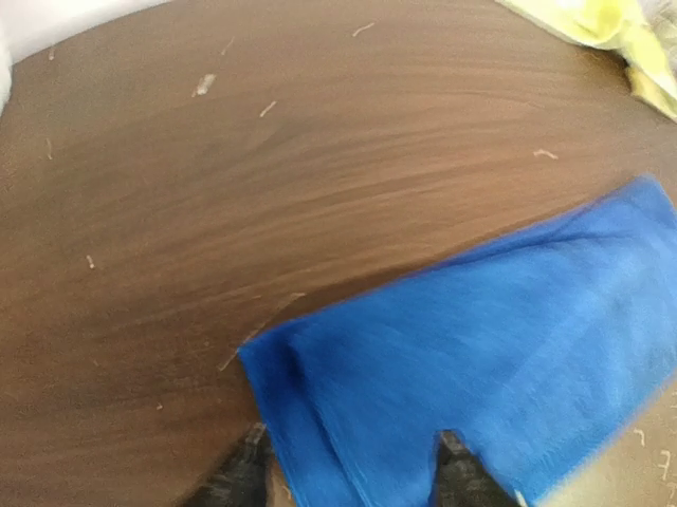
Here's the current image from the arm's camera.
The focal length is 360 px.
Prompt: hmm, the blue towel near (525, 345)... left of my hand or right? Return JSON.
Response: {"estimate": "right"}

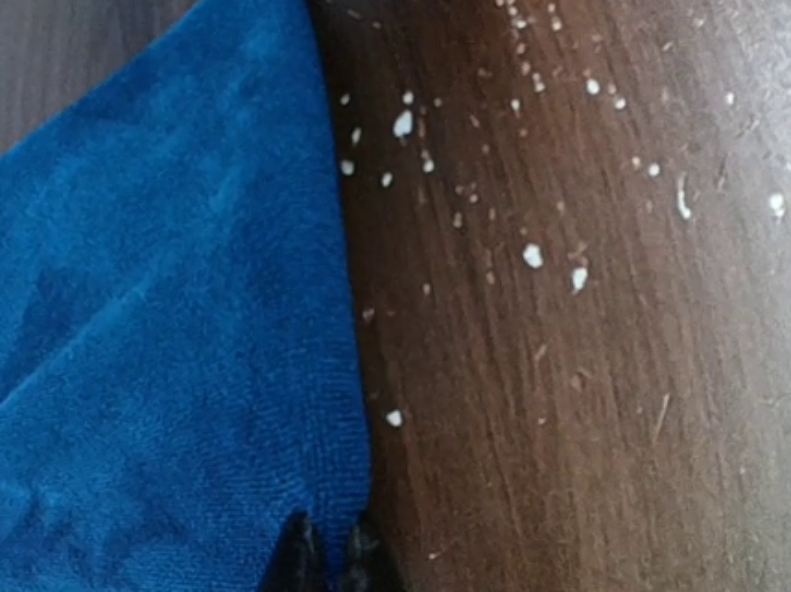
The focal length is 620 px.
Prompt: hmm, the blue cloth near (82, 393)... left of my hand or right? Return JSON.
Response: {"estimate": "left"}

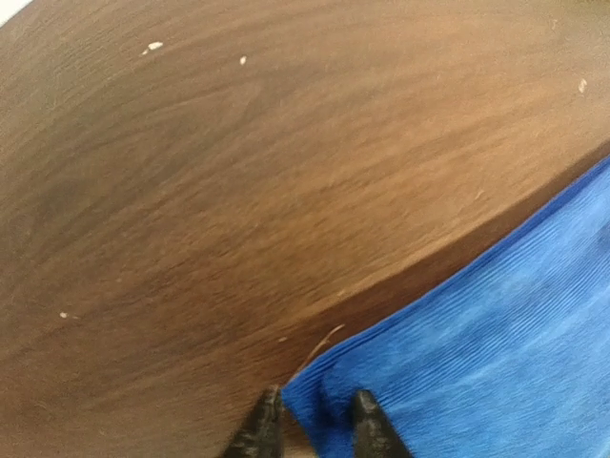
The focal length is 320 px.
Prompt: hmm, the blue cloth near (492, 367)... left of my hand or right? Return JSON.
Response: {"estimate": "right"}

